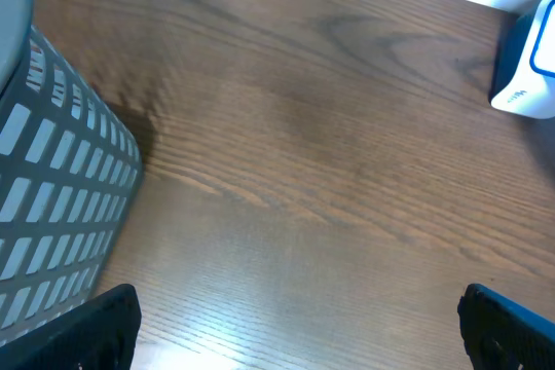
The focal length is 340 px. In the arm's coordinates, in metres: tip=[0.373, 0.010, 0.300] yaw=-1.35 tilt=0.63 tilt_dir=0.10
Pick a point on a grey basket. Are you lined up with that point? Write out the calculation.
Grey basket: pixel (52, 159)
Going straight down, the gripper lands at: (272, 257)
Gap right in the image ≈ -0.142 m
Gap up in the image ≈ 0.066 m
Image right, in the arm's axes = (cos(yaw), sin(yaw)) = (cos(-1.35), sin(-1.35)) = (0.219, -0.976)
Image up, in the arm's axes = (-sin(yaw), cos(yaw)) = (0.976, 0.219)
Move = gap right * image right + gap up * image up = -0.142 * (0.219, -0.976) + 0.066 * (0.976, 0.219) = (0.033, 0.153) m
New position = tip + move = (0.373, 0.010) + (0.033, 0.153) = (0.406, 0.163) m
Length of the move = sqrt(0.033^2 + 0.153^2) = 0.157 m
Lined up (within 0.02 m)? 0.157 >= 0.02, so no
